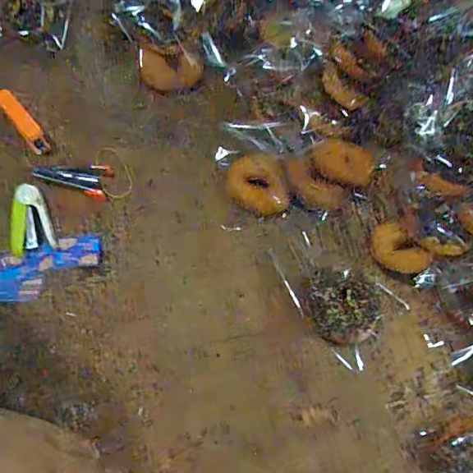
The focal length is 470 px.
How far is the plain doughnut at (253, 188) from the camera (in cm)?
60.7
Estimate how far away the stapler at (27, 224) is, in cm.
57.0
